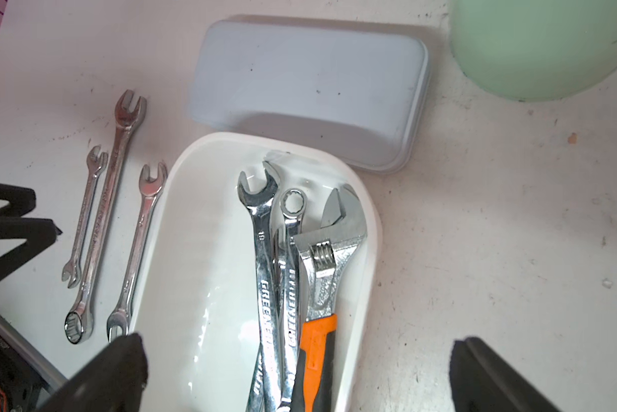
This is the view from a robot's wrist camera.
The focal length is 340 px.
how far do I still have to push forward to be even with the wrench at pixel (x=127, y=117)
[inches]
about 12.0 in
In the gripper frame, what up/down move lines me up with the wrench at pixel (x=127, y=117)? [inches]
down 1.6 in
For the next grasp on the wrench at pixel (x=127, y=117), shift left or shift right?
left
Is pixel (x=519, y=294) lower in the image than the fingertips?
no
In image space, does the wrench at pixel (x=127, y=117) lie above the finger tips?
yes
